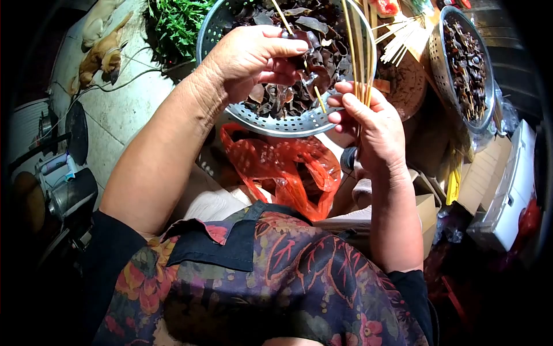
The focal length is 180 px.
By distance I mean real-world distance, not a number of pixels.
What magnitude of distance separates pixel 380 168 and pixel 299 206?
1.154 ft

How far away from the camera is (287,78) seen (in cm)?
20.7

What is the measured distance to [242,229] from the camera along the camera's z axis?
0.622 ft

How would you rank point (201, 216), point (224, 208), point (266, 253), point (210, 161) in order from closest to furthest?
point (266, 253) → point (201, 216) → point (224, 208) → point (210, 161)

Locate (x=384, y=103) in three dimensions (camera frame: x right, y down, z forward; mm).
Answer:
(136, -79, 187)

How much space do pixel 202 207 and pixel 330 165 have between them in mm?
359

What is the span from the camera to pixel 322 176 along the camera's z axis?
475mm

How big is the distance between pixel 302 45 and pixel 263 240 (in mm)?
214

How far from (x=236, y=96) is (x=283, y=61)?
0.077 m

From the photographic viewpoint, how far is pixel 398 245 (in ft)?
0.646

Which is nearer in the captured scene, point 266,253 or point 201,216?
point 266,253

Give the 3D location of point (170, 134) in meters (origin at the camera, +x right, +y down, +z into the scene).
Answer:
(-0.101, -0.030, 0.143)

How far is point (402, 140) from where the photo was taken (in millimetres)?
172

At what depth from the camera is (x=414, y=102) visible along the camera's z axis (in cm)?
44.7

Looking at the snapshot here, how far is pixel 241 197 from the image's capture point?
0.486 m

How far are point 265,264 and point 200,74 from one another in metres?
0.191

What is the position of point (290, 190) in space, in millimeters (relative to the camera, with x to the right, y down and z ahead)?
(34, 69, 496)

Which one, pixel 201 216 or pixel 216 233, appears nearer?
pixel 216 233

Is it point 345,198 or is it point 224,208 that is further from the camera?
point 345,198

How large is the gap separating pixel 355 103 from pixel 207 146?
565 millimetres

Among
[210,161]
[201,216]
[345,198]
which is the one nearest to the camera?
[201,216]

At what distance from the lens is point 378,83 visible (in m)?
0.558

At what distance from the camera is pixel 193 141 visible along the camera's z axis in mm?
168
